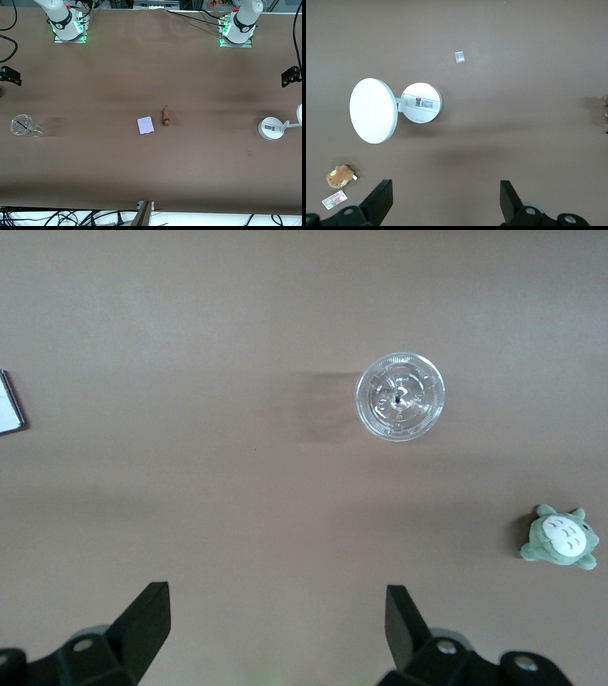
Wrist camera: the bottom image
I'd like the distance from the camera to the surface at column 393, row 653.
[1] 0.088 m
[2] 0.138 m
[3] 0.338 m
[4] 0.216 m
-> 2
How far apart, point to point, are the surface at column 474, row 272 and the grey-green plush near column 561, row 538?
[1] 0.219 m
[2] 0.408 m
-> 2
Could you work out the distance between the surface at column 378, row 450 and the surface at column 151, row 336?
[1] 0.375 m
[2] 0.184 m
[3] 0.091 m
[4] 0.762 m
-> 1
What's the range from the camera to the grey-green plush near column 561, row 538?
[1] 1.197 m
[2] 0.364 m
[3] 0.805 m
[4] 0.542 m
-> 4
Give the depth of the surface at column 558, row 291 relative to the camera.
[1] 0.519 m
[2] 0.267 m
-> 1
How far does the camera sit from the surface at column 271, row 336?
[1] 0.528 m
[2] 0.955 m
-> 1
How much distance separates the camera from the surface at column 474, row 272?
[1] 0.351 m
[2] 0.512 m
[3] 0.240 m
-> 2
